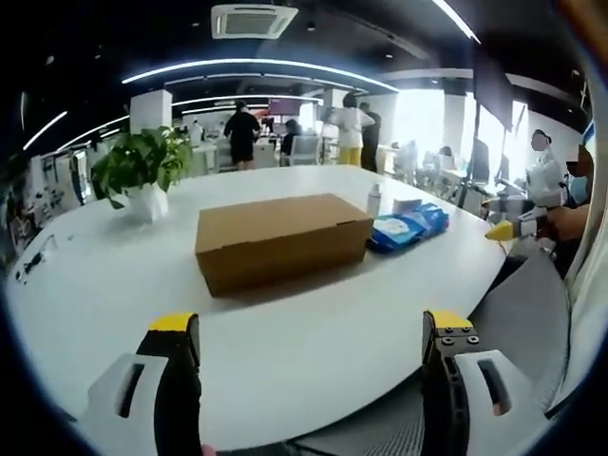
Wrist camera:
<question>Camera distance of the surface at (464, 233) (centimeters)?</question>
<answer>Its depth is about 50.8 cm.</answer>
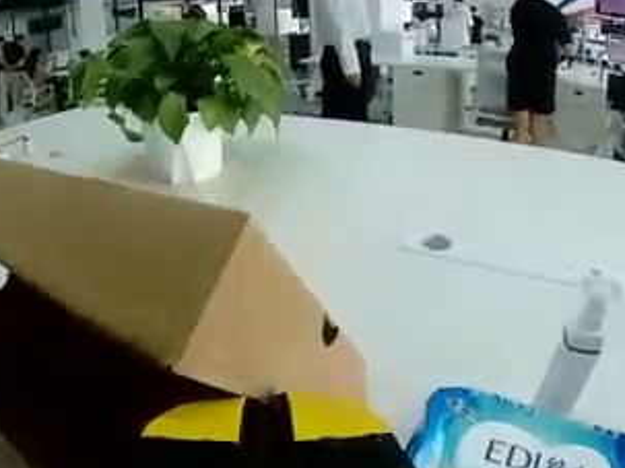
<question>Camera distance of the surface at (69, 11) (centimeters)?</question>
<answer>Its depth is about 504.8 cm.</answer>
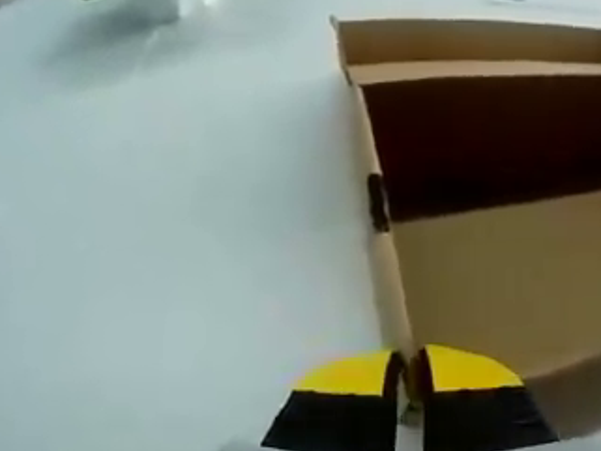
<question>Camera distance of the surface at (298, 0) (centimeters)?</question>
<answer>Its depth is about 45.8 cm.</answer>
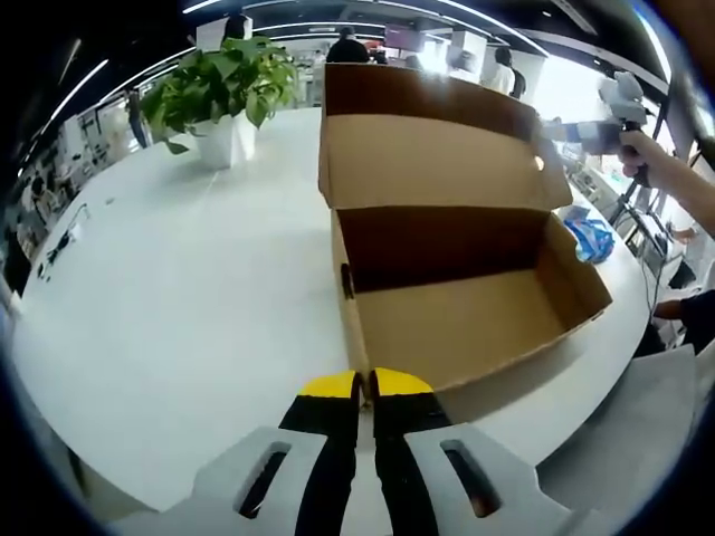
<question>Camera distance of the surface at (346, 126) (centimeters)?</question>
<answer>Its depth is about 22.4 cm.</answer>
